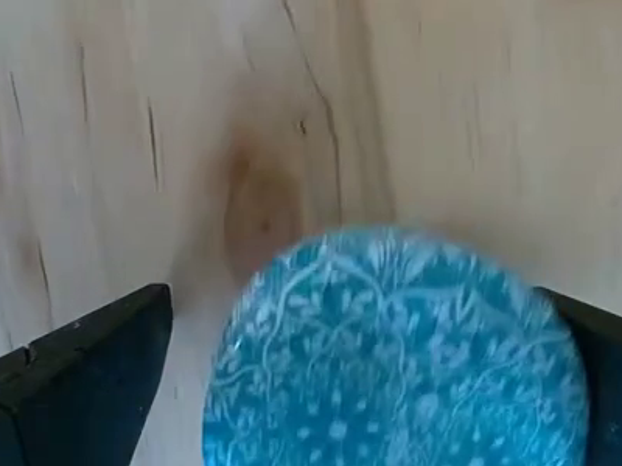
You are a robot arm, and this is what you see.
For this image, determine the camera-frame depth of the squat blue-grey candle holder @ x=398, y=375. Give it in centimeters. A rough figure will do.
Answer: Roughly 7 cm.
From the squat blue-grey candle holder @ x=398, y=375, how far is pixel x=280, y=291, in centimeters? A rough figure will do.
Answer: About 2 cm, straight-line.
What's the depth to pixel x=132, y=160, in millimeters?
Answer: I'd say 99 mm.
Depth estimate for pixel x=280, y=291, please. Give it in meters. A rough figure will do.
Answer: It's 0.07 m away.
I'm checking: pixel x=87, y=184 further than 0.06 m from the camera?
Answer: yes
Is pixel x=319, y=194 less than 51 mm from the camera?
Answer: no
